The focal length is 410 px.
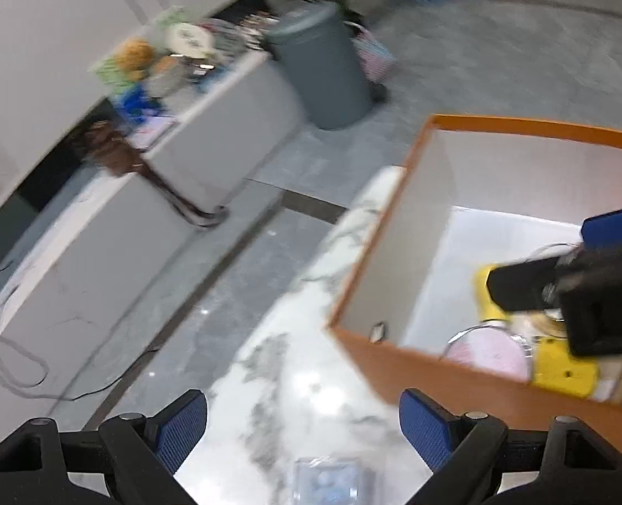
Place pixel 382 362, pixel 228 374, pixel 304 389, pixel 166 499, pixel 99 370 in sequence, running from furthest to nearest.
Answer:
pixel 99 370 > pixel 228 374 > pixel 304 389 > pixel 382 362 > pixel 166 499

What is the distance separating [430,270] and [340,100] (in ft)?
3.443

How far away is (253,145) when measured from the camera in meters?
1.334

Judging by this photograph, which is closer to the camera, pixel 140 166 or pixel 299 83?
pixel 140 166

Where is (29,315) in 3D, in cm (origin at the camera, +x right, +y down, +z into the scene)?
(-79.4, 15.6, 95.7)

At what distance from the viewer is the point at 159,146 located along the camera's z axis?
1.117m

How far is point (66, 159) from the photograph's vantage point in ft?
3.844

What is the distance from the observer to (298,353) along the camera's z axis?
0.361 metres

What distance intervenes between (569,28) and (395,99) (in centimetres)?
89.0

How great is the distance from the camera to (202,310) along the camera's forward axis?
1.064 metres

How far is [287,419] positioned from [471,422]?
0.839ft

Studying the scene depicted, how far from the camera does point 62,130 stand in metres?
1.107

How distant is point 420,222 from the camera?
0.315 meters

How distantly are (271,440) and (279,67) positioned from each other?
125.9 cm

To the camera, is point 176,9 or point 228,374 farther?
point 176,9

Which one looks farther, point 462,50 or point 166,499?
point 462,50

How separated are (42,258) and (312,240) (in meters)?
0.799

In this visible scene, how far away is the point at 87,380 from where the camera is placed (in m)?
1.084

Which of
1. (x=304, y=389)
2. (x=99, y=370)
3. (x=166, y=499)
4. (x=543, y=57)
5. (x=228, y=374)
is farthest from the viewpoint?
(x=543, y=57)

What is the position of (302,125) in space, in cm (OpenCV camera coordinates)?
(-2.7, -46.0, 144.4)

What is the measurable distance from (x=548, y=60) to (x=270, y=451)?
1.505m

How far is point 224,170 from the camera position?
1.289 m

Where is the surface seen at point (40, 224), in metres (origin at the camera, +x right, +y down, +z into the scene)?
(-0.901, -0.117, 1.168)
